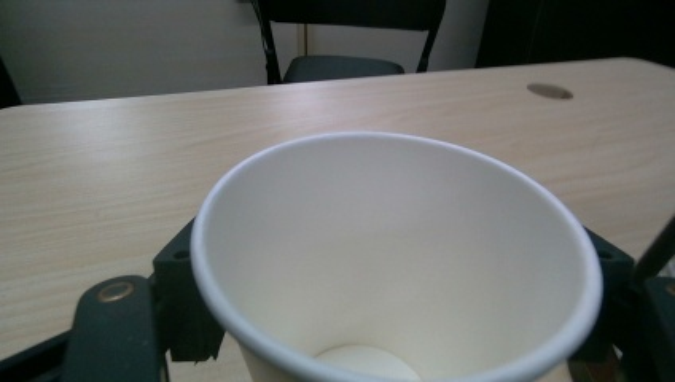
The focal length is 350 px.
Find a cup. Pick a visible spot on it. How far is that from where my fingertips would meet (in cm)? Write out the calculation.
Where the fingertips would meet: at (367, 214), depth: about 11.4 cm
Cup: at (395, 263), depth: about 10.1 cm
Forward = object depth - fingertip depth = 10.1 - 11.4 = -1.3 cm
Right of the fingertips: about 0.7 cm
Down from the fingertips: about 1.4 cm
Total distance = sqrt(forward^2 + right^2 + down^2) = sqrt((-1.3)^2 + 0.7^2 + 1.4^2) = 2.0 cm
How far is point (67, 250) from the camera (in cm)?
17.7
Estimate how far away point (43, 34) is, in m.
1.126
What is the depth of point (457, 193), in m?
0.089
